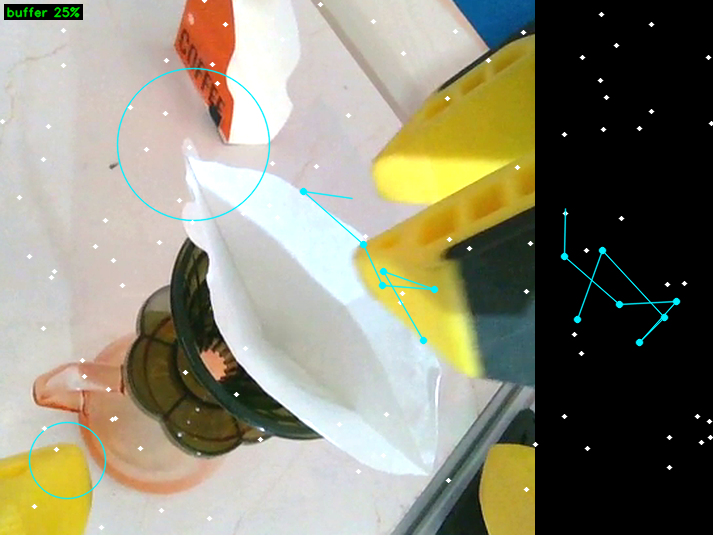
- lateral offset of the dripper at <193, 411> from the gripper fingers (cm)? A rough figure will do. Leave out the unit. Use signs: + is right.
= -4
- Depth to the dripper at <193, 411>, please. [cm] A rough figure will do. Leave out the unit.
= 25
